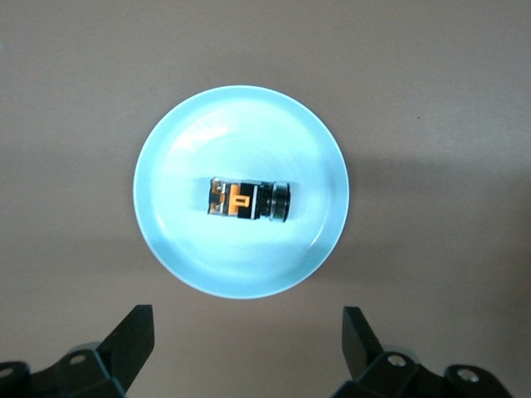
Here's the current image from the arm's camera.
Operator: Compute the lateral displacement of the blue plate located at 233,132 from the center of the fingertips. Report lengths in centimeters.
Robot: left: 2.0 centimeters
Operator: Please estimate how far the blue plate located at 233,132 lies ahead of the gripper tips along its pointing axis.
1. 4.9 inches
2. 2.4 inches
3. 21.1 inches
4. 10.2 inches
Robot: 1.
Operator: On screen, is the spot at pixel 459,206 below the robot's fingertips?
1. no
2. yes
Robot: 1.
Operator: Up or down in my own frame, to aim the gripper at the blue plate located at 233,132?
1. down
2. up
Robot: 2.
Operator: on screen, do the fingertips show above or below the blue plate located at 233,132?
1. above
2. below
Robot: 2.
